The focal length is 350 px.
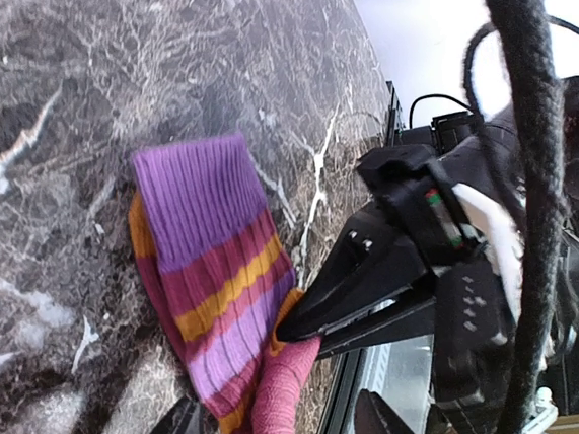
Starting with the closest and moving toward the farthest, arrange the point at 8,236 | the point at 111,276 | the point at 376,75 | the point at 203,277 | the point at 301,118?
the point at 8,236 < the point at 111,276 < the point at 203,277 < the point at 301,118 < the point at 376,75

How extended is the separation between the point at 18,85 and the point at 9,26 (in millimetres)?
22

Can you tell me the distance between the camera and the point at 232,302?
0.14 meters

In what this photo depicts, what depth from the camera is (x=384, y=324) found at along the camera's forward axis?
146 millimetres

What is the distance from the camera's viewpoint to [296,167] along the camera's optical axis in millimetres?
229

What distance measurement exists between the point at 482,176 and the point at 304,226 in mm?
118

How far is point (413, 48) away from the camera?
59.9 cm

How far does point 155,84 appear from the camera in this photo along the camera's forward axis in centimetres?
12.9

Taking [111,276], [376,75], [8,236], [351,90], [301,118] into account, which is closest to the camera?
[8,236]

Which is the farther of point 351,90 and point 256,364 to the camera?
point 351,90

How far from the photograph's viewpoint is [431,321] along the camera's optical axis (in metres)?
0.14

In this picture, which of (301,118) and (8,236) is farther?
(301,118)

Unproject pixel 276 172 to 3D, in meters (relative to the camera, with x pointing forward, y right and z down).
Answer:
(0.205, -0.008, -0.026)

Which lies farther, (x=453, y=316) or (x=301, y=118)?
(x=301, y=118)

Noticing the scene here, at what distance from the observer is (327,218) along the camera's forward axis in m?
0.26

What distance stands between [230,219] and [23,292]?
0.09m

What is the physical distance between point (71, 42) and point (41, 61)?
1.5cm

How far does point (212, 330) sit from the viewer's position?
125mm

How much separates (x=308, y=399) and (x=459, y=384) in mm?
158

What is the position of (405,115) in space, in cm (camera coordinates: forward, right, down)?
(70.0, 24.8, -21.8)

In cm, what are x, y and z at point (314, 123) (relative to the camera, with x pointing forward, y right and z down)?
(26.8, 2.0, -7.4)

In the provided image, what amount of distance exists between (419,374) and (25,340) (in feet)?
1.98

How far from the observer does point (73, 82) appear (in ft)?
0.31
